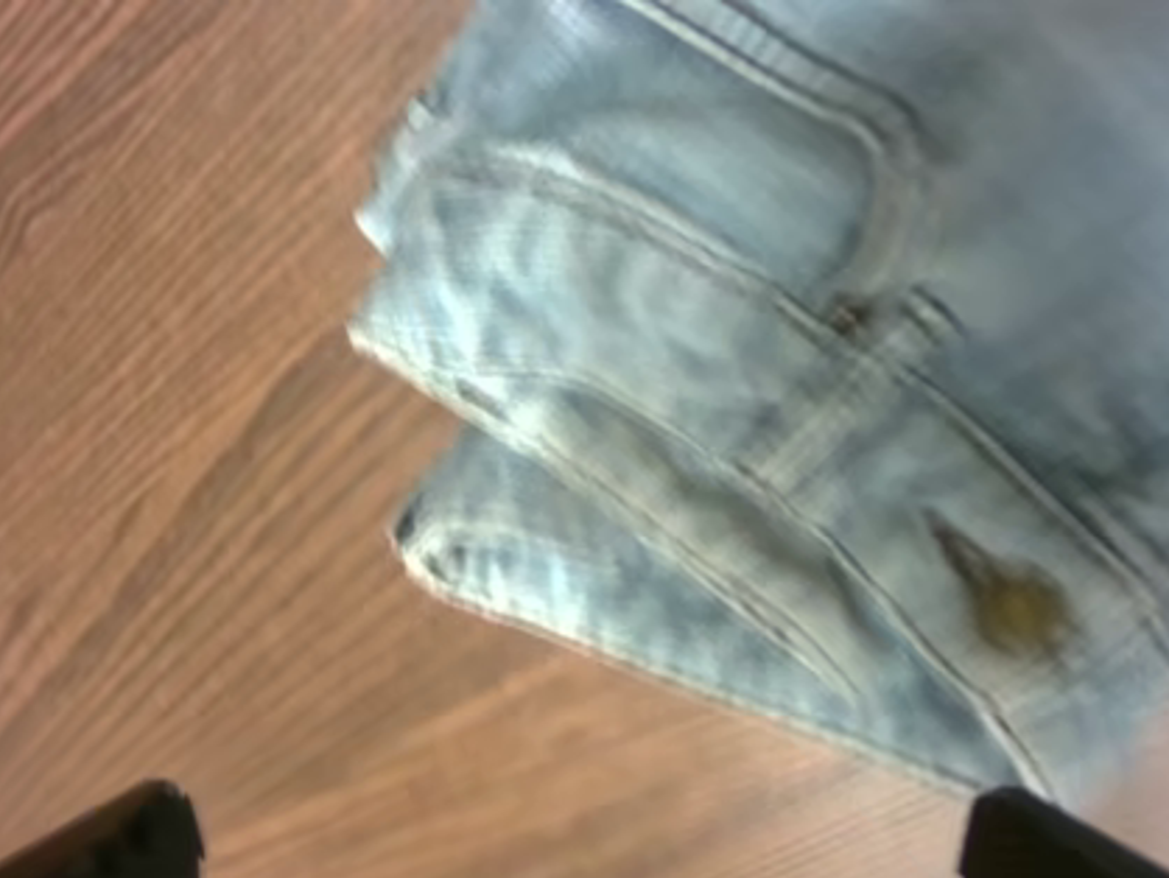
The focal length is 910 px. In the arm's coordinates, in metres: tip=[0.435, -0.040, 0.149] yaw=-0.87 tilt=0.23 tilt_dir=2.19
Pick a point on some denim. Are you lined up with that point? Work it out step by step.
Denim: pixel (932, 311)
Spot straight below the gripper: (724, 394)
Offset right in the image: about 0.049 m
Offset up in the image: about 0.025 m
Image right, in the arm's axes = (cos(yaw), sin(yaw)) = (cos(-0.87), sin(-0.87)) = (0.645, -0.764)
Image up, in the arm's axes = (-sin(yaw), cos(yaw)) = (0.764, 0.645)
Move = offset right * image right + offset up * image up = 0.049 * (0.645, -0.764) + 0.025 * (0.764, 0.645) = (0.051, -0.021) m
Goal = tip + move = (0.435, -0.040) + (0.051, -0.021) = (0.486, -0.061) m
Length of the move = sqrt(0.051^2 + (-0.021)^2) = 0.055 m
Lined up (within 0.02 m)? 0.055 >= 0.02, so no
